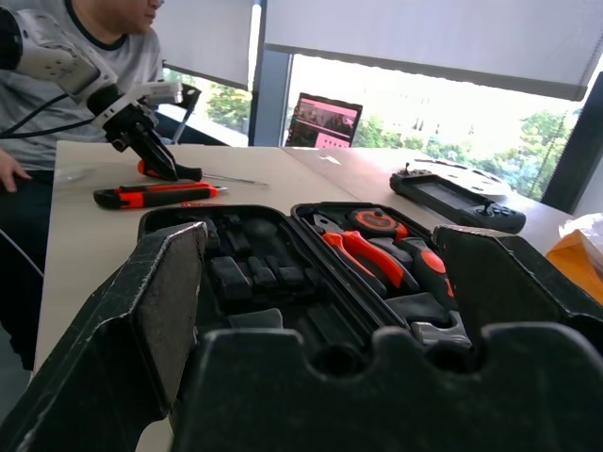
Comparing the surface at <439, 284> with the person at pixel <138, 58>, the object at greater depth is the person at pixel <138, 58>.
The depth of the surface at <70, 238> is 35.3 cm.
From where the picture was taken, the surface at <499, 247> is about 7.4 cm away.
